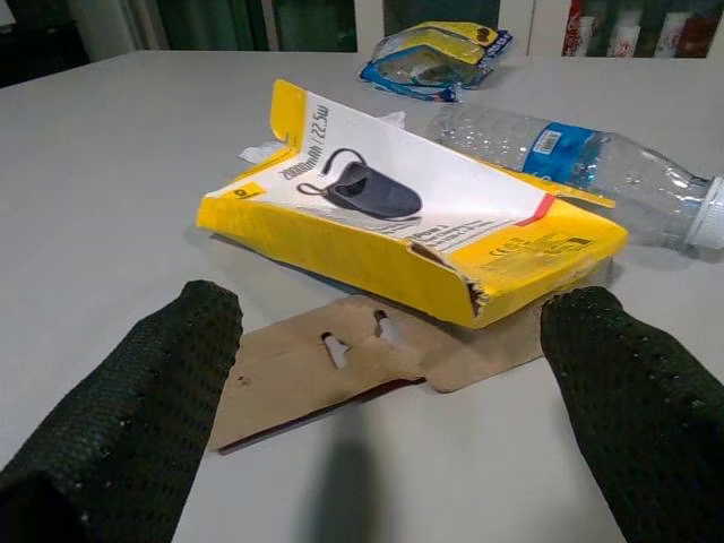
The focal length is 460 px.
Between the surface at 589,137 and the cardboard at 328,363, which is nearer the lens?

The cardboard at 328,363.

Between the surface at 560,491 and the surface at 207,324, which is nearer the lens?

The surface at 207,324.

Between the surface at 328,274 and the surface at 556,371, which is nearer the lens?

The surface at 556,371.

